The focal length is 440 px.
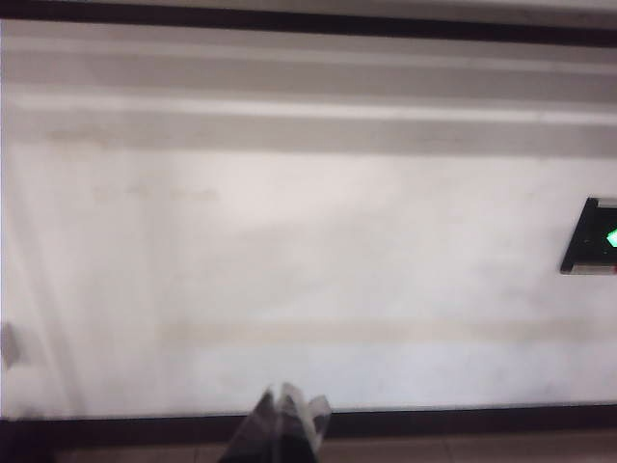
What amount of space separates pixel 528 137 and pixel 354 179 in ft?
0.954

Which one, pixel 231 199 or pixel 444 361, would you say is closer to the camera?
pixel 231 199

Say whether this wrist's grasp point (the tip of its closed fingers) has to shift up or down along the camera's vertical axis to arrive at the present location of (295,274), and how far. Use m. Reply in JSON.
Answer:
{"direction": "down", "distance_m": 0.040}

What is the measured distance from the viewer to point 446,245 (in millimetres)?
804

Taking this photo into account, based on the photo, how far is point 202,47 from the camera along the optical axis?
2.021 ft

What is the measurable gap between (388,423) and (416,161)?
654 millimetres

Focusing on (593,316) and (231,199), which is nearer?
(231,199)

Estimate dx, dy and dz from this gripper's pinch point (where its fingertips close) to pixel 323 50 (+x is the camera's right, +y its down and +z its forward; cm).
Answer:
(1.9, -29.8, 53.3)

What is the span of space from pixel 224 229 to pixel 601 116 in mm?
647

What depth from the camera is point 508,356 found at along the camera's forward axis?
3.142ft

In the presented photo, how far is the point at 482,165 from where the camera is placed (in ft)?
2.410

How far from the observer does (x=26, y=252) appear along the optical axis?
76.5cm

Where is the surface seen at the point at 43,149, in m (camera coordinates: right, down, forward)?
(-0.420, -0.127, 0.677)

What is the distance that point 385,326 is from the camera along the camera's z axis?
34.99 inches

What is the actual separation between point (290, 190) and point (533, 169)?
413 mm

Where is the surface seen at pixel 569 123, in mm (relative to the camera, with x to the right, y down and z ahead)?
(408, -176, 710)

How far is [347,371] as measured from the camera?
0.949 meters

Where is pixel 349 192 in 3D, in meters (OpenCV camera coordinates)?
(0.055, -0.068, 0.740)

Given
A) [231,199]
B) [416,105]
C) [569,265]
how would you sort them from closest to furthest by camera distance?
[416,105], [231,199], [569,265]

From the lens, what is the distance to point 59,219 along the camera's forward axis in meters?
0.737

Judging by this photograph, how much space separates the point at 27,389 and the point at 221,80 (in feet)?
2.629

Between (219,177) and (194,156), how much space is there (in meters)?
0.051

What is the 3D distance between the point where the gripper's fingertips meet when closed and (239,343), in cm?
83.0

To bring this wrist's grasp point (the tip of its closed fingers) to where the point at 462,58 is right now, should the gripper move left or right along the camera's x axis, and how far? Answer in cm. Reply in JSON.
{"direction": "right", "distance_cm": 22.3}

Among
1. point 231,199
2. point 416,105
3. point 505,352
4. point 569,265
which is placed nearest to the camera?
point 416,105

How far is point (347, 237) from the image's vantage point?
2.563 ft

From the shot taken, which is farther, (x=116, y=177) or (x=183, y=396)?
(x=183, y=396)
